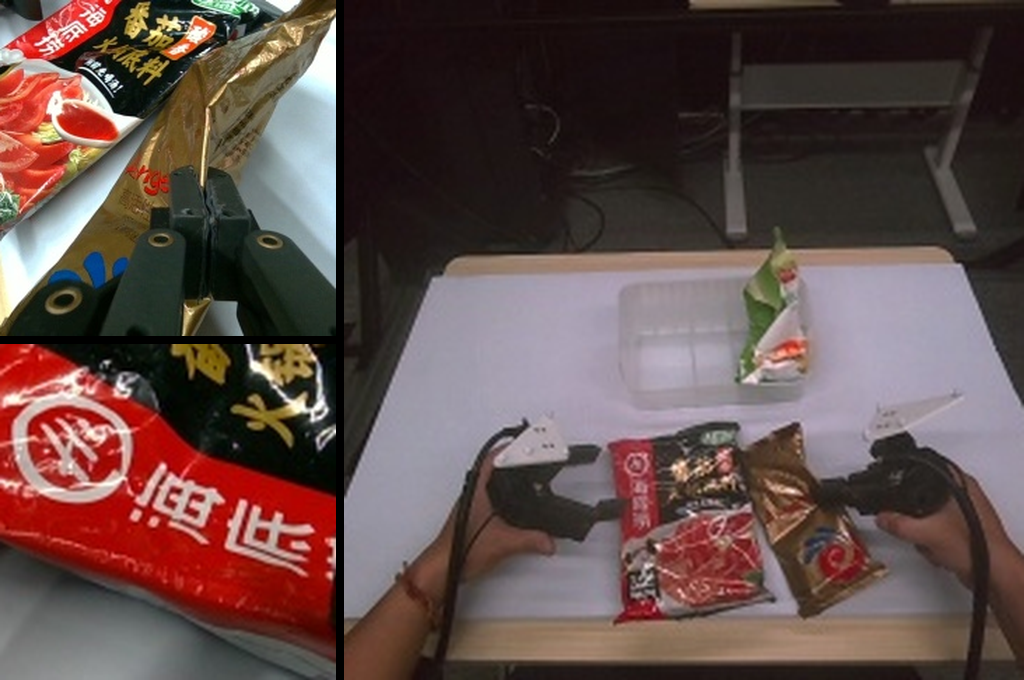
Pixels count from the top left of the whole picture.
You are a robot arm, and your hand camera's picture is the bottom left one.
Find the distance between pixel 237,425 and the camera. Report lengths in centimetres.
roughly 15.2cm
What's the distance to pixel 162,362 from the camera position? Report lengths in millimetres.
roughly 148mm
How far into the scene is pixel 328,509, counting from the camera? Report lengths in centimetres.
roughly 13.9cm
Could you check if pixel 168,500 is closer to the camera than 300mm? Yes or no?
yes
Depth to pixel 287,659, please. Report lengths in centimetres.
roughly 12.8cm
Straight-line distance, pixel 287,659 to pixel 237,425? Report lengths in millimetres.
roughly 57mm
